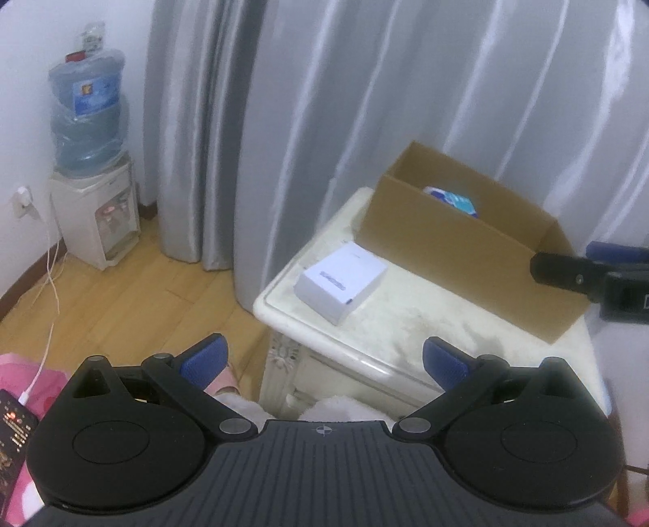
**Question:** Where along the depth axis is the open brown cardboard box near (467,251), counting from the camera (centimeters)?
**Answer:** Its depth is about 33.2 cm.

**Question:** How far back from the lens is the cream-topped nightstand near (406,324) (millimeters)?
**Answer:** Its depth is about 325 mm.

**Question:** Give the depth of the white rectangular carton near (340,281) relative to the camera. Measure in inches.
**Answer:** About 11.3 in from the camera.

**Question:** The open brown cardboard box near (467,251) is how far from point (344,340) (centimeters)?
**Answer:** The distance is about 18.3 cm.

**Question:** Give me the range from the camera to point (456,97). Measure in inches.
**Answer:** Maybe 20.6 in.

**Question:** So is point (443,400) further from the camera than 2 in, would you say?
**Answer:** yes

